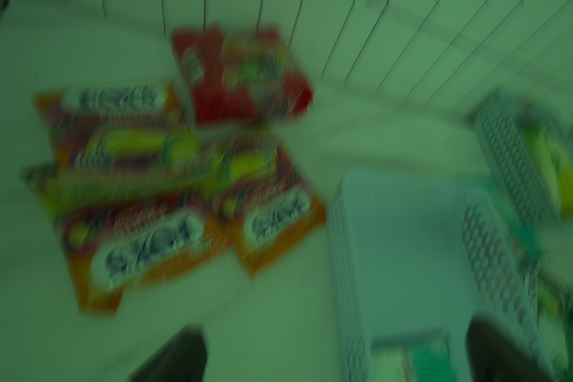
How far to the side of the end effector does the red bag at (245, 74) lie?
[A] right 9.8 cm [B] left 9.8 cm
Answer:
B
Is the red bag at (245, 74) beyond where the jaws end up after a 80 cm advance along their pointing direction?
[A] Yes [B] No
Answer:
B
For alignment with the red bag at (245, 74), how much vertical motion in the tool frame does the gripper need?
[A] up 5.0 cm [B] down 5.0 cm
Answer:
A
